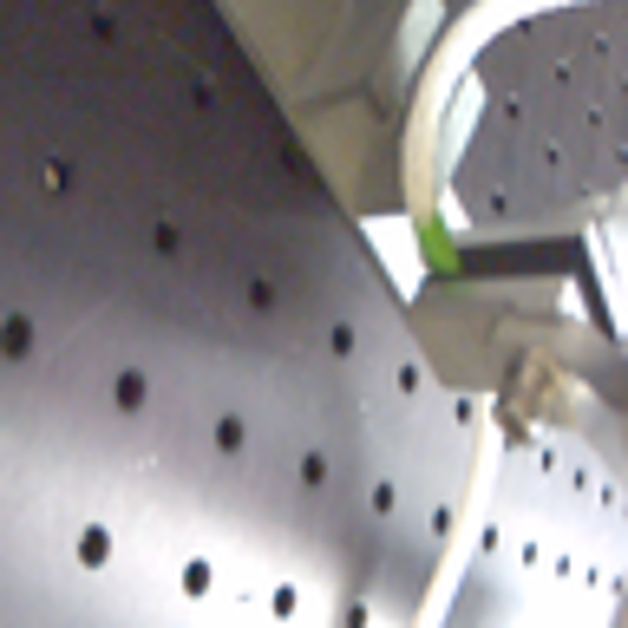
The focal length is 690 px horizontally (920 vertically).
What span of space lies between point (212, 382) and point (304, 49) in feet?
0.197

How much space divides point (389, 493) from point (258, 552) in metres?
0.043

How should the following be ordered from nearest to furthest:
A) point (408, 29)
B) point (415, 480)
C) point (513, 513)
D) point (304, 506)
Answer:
1. point (408, 29)
2. point (304, 506)
3. point (415, 480)
4. point (513, 513)

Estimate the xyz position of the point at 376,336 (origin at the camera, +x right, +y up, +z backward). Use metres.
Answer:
(0.016, -0.004, -0.172)

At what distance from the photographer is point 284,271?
155 millimetres

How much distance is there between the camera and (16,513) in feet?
0.387

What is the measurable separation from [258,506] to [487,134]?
10.8cm

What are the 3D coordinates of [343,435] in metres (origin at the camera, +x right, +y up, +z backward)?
(0.007, -0.022, -0.166)

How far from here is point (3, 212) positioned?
0.116 meters

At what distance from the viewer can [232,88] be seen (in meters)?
0.145

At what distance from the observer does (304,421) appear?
6.25 inches

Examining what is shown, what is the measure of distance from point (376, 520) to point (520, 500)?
6.5 cm

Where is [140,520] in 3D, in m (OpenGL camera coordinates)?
(-0.035, -0.031, -0.134)

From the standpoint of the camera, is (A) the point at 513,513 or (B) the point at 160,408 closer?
(B) the point at 160,408

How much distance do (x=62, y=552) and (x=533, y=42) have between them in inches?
7.22

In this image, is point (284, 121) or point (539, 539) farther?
point (539, 539)

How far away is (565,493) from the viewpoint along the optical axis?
23.2 centimetres

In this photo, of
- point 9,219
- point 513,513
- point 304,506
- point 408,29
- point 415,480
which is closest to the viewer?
point 9,219

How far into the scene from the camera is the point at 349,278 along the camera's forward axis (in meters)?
0.167

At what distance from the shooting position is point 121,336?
131mm

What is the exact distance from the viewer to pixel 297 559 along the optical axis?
6.25 inches

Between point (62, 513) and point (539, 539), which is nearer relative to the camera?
point (62, 513)

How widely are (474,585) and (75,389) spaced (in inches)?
5.17
